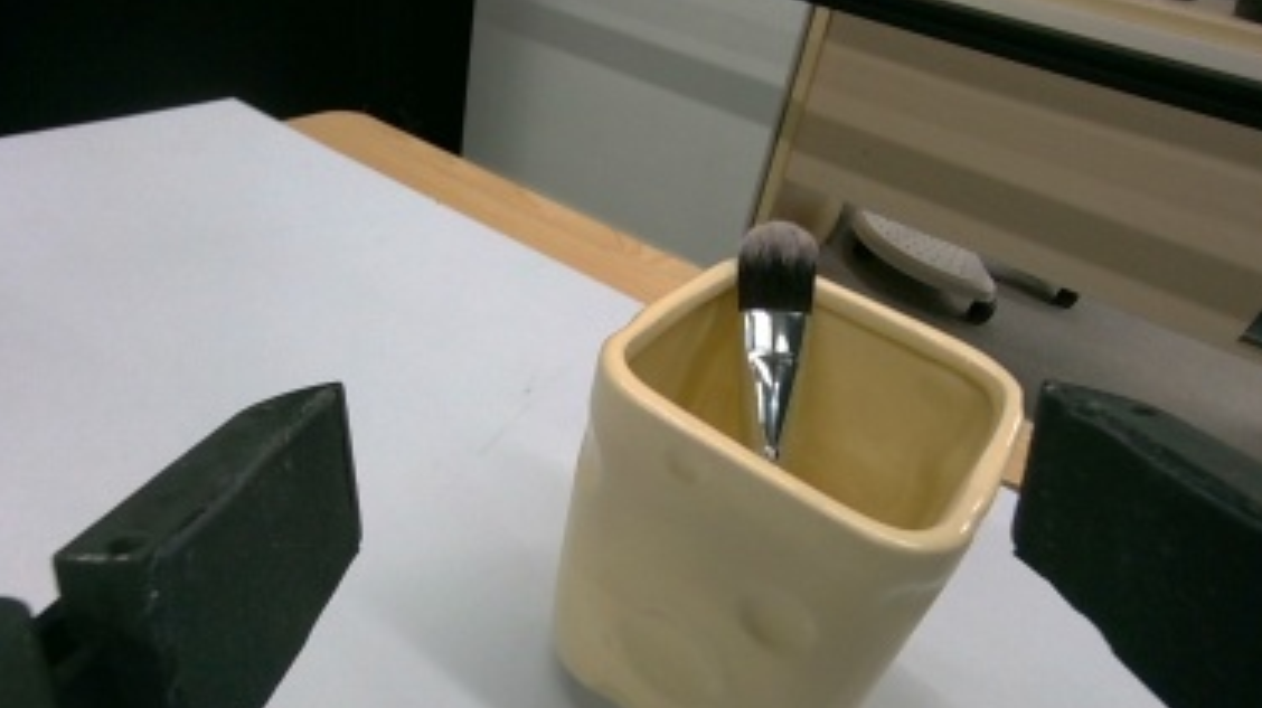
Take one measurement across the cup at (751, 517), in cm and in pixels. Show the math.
Physical size: about 7.6 cm
Endpoints: (586, 434), (928, 606)
Size in pixels = sqrt((928 - 586)^2 + (606 - 434)^2) = 383 px
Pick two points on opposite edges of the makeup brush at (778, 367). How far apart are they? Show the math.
Physical size: about 6.1 cm
Endpoints: (778, 223), (778, 454)
Size in pixels = 454 - 223 = 231 px
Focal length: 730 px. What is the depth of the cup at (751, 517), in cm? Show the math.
Distance from the camera = focal length * physical size / size in pixels = 730 * 7.6 / 383 = 14.5 cm
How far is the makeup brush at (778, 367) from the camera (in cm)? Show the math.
Distance from the camera = focal length * physical size / size in pixels = 730 * 6.1 / 231 = 19.3 cm
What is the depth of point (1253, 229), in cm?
102.8
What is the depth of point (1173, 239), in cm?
109.0
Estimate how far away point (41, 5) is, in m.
0.880
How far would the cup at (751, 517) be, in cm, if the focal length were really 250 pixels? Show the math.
Distance from the camera = focal length * physical size / size in pixels = 250 * 7.6 / 383 = 5.0 cm
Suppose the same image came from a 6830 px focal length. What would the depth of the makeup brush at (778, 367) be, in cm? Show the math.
Distance from the camera = focal length * physical size / size in pixels = 6830 * 6.1 / 231 = 180.4 cm
